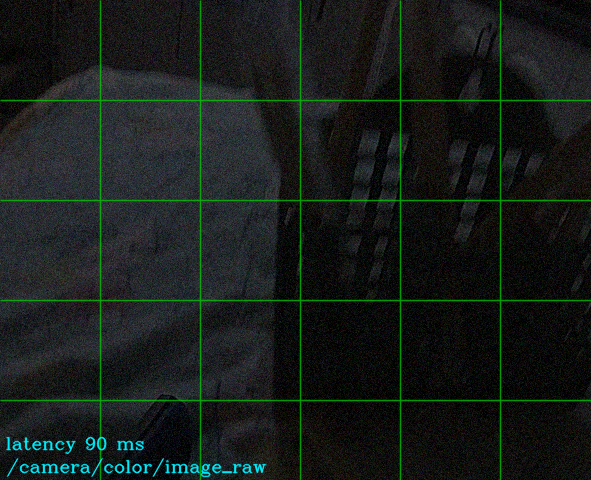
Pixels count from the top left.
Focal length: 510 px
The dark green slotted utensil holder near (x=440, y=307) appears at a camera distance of 0.210 m.
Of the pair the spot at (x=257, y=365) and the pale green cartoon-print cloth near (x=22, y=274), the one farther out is the pale green cartoon-print cloth near (x=22, y=274).
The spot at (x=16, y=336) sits 0.256 m from the camera.
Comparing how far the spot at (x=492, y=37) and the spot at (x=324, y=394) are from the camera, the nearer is the spot at (x=324, y=394).
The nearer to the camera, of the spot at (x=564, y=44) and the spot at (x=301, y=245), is the spot at (x=301, y=245).
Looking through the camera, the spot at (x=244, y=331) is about 0.283 m away.
